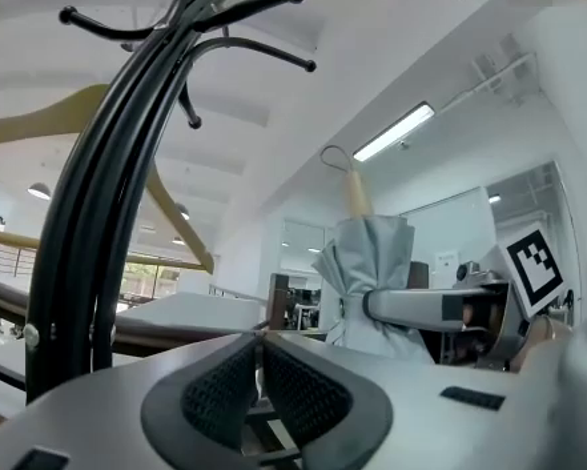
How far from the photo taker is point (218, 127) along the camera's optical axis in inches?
120.37

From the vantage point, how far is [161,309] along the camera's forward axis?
4.924 feet

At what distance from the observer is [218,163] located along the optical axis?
4.020m

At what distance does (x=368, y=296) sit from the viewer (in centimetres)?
15.7

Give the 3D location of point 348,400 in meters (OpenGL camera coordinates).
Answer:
(0.019, -0.051, -0.053)

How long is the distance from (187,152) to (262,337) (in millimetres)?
4418

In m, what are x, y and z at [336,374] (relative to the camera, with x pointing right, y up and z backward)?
(0.017, -0.050, -0.064)

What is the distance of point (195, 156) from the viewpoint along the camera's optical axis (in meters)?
3.733

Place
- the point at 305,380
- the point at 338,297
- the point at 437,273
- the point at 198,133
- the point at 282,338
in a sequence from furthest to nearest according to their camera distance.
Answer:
the point at 198,133 > the point at 437,273 > the point at 338,297 > the point at 282,338 > the point at 305,380

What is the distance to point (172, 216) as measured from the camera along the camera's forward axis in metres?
0.215

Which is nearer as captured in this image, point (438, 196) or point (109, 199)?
point (109, 199)

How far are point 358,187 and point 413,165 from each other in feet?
9.488

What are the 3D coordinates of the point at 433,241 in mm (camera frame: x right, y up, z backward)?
(1853, -82, -2470)

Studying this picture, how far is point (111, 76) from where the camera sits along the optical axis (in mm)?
1730

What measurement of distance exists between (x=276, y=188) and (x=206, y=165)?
2602 mm

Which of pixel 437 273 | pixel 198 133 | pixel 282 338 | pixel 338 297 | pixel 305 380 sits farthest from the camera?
pixel 198 133

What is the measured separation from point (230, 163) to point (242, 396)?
4.478 m

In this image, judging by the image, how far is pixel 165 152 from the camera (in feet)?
11.368

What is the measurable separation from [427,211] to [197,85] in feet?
11.923

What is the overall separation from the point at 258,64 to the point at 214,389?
9.904 ft

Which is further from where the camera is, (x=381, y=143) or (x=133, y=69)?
(x=381, y=143)

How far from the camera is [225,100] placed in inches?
102.09

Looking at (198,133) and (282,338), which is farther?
(198,133)
